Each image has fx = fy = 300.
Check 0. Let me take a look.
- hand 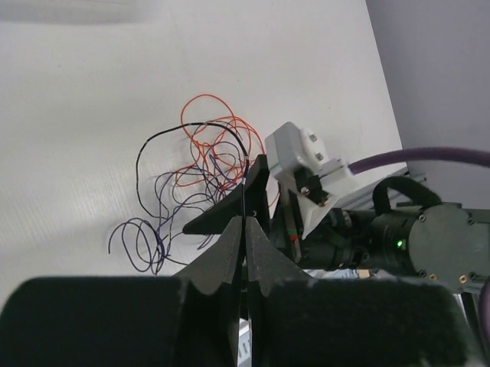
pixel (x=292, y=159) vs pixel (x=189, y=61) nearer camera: pixel (x=292, y=159)
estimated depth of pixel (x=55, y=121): 14.4 inches
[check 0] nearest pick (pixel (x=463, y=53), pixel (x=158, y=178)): pixel (x=158, y=178)
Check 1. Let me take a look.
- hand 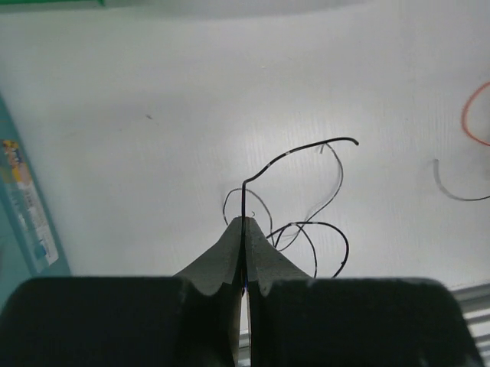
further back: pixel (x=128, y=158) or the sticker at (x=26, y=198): pixel (x=128, y=158)
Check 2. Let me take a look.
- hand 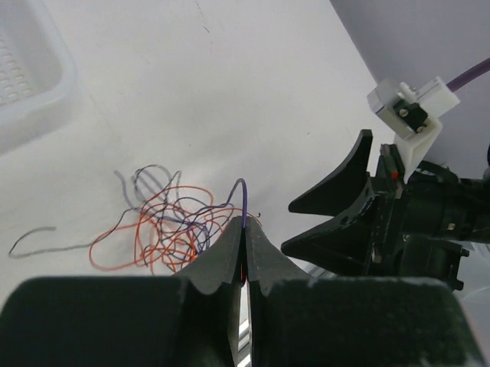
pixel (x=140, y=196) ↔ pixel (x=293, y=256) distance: 9.0 inches
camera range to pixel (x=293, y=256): 11.5 inches
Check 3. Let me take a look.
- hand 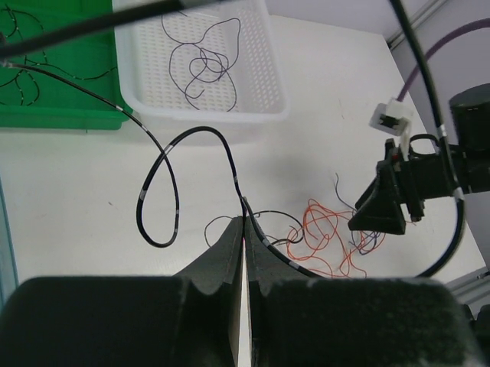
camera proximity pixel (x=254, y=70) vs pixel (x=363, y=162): pixel (x=254, y=70)
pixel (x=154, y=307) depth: 1.3 inches
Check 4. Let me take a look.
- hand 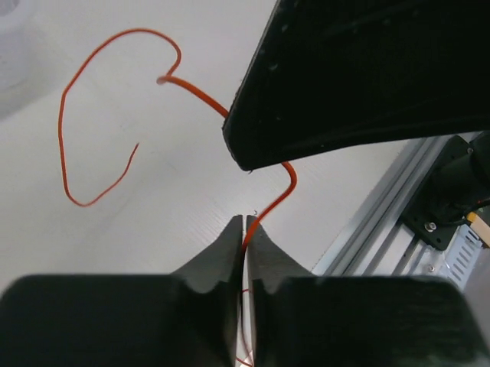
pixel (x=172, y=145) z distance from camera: 13.8 inches
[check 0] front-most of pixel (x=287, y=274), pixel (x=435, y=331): pixel (x=435, y=331)
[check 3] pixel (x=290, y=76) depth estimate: 26.5 inches
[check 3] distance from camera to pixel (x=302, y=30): 29.4 inches
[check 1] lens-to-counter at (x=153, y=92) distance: 12.8 inches
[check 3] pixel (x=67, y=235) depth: 16.1 inches
